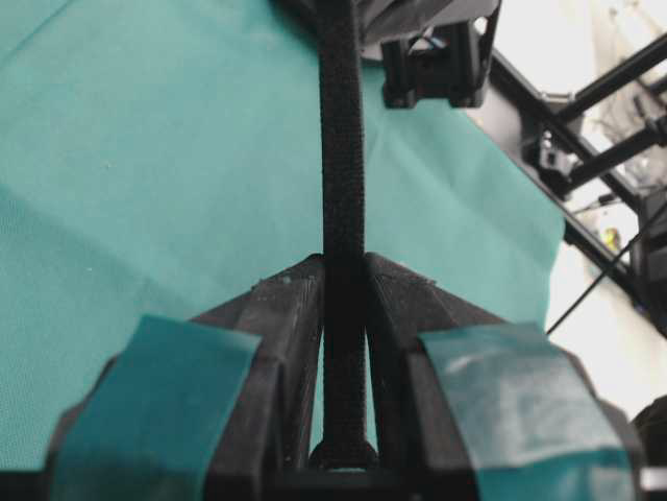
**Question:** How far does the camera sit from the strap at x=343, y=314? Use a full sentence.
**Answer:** Along the camera's viewing axis, the strap at x=343, y=314 is 5.9in out.

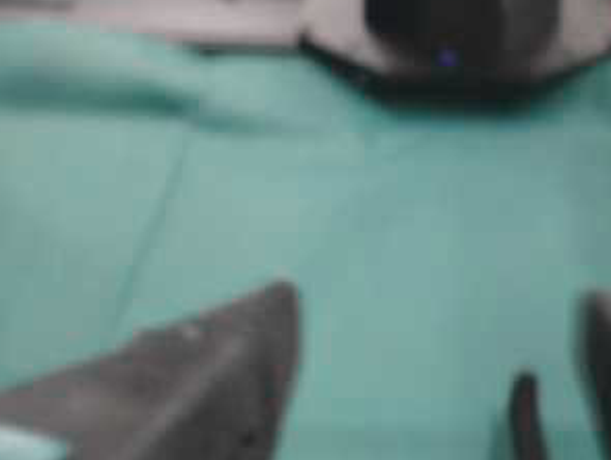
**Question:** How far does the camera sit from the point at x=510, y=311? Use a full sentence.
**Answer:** Along the camera's viewing axis, the point at x=510, y=311 is 21.9in out.

